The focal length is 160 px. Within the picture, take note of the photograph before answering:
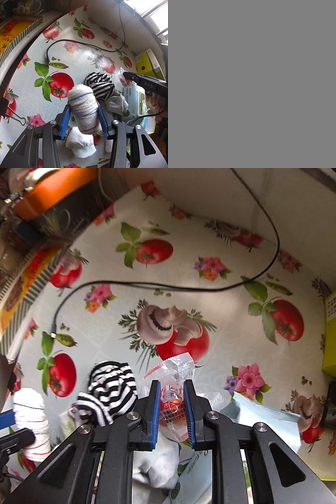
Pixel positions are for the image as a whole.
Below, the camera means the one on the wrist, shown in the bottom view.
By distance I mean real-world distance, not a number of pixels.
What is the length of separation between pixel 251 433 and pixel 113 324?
0.204 meters

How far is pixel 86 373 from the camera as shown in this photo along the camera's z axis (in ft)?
0.644

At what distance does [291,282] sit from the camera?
0.684 ft

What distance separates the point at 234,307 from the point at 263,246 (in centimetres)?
16.9

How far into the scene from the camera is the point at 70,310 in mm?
233

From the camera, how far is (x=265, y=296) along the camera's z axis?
0.204m

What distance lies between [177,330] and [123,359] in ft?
0.256

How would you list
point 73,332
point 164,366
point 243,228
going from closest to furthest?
point 164,366
point 73,332
point 243,228

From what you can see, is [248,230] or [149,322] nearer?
[149,322]

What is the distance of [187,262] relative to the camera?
9.29 inches

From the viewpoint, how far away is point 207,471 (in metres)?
0.097

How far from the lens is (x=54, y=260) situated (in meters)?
0.263

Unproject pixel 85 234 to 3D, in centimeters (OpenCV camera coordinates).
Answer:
(-14.8, -18.5, 21.5)

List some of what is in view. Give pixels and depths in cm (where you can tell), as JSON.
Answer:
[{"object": "striped sock", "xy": [111, 388], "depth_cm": 14.1}, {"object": "cloth roll", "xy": [31, 416]}, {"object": "clear plastic packet", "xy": [178, 369]}]

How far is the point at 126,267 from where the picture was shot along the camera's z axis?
0.804 feet

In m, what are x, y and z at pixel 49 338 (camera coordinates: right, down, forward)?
(-0.208, 0.002, 0.222)

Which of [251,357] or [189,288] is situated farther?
[189,288]

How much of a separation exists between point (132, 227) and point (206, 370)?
0.290 metres
